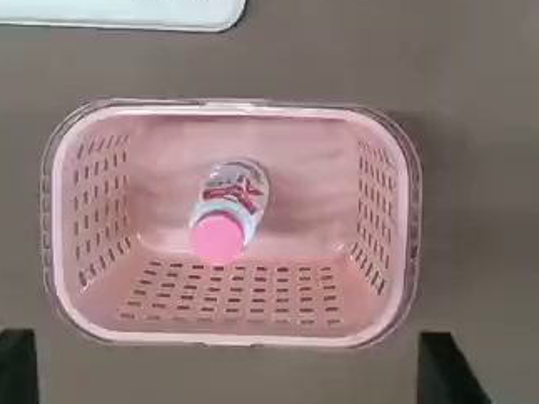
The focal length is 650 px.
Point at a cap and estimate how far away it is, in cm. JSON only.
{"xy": [217, 239], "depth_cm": 47.8}
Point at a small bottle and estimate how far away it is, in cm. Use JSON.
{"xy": [232, 201], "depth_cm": 51.3}
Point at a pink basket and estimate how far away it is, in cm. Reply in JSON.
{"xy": [324, 276], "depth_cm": 64.2}
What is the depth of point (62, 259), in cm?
52.1
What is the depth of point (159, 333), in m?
0.531
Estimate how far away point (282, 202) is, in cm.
67.6
